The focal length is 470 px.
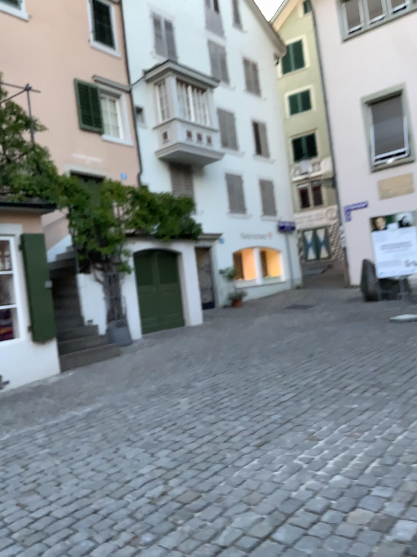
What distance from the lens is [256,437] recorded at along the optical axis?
12.3ft

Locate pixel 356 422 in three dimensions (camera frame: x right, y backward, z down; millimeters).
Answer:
(1222, -3842, 1229)

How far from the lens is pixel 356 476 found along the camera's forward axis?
2.90m

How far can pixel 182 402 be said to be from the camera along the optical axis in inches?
194

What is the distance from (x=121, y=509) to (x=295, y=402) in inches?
87.0

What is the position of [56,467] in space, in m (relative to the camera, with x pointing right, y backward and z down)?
(-1.18, -3.64, 1.52)

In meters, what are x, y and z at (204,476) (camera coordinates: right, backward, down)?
(-0.02, -3.14, 1.37)

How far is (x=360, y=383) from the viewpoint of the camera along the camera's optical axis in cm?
485

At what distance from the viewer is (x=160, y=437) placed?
3.98 meters

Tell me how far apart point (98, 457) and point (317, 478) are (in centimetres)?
177

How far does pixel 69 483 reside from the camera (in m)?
3.32

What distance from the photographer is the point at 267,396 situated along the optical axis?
4.88 m

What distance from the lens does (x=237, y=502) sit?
2.75 meters

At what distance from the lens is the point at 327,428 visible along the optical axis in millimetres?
3770
